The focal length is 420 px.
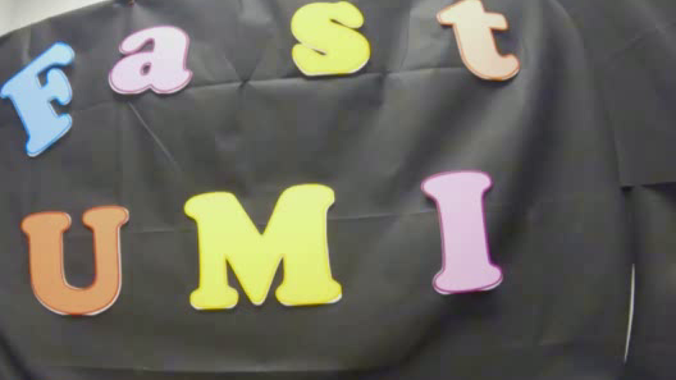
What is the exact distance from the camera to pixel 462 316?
88.1cm

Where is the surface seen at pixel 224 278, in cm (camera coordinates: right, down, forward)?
(-25.9, 22.9, 89.7)

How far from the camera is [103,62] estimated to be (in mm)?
964

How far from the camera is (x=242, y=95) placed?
0.992m

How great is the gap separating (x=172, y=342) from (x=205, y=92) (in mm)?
707

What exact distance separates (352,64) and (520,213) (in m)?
0.585

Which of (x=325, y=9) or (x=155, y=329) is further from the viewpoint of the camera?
(x=325, y=9)

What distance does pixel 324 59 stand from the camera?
102.2 centimetres

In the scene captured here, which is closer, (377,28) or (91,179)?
(91,179)

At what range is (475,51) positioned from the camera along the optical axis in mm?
1038

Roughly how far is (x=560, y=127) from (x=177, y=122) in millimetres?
996

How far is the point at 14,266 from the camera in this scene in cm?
80.5

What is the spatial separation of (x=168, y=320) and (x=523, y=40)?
51.17 inches

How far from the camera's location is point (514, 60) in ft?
3.385

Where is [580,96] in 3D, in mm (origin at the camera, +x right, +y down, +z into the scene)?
(704, -326, 996)

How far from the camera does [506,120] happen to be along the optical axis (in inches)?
38.70

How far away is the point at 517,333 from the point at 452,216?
0.355 metres

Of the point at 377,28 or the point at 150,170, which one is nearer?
the point at 150,170

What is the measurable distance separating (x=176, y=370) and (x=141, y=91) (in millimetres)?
812

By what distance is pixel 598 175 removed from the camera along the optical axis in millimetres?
937

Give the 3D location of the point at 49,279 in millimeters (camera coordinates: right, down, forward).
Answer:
(-714, 235, 814)
